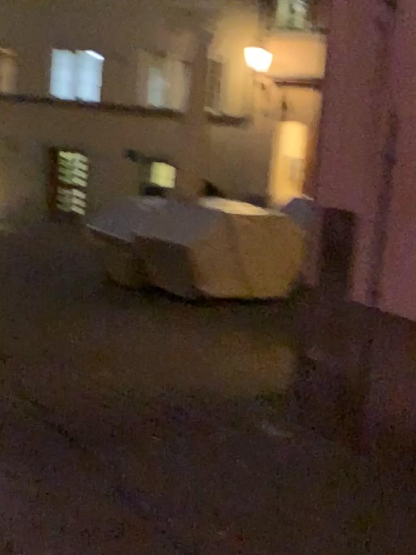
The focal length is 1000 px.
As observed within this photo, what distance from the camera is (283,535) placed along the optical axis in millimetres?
3509

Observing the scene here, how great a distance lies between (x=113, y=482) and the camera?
157 inches

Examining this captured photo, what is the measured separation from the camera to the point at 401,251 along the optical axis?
433 cm

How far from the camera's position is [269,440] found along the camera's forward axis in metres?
4.58

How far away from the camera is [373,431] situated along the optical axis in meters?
4.33

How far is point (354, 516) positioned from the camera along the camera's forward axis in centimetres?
370

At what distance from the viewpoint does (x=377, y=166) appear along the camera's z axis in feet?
14.6

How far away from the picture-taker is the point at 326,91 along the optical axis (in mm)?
4436

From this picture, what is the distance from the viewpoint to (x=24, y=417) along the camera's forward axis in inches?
185
